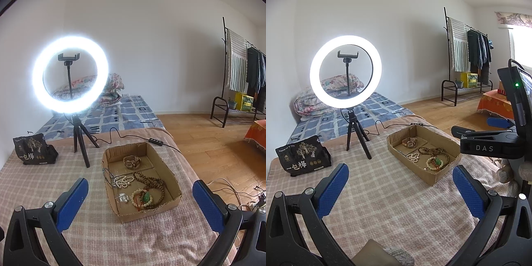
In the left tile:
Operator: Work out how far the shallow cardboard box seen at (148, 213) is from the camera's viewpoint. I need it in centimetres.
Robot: 23.7
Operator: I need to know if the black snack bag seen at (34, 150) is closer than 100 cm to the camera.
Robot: yes
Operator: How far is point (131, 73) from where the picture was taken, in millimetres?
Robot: 1540
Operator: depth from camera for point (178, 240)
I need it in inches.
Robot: 7.7
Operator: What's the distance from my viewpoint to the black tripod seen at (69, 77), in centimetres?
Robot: 34.5
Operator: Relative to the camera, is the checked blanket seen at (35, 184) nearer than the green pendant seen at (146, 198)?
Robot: no
